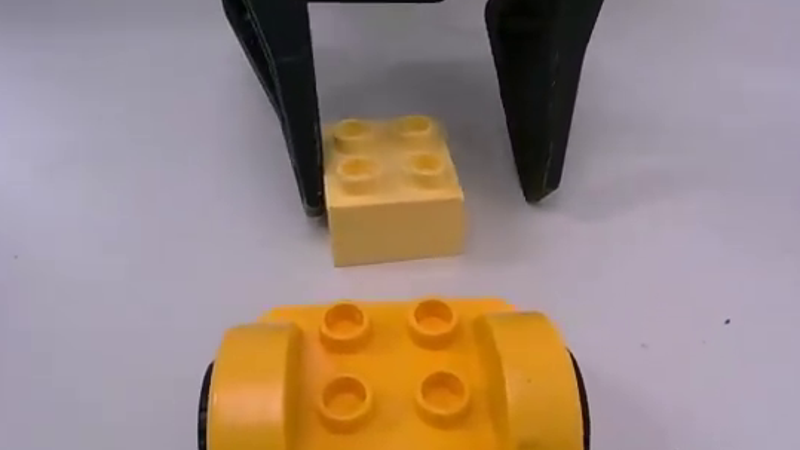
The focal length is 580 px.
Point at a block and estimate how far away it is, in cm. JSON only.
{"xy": [392, 189], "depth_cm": 13.9}
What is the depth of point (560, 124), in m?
0.15
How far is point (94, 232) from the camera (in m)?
0.16
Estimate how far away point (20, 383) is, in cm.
12.4
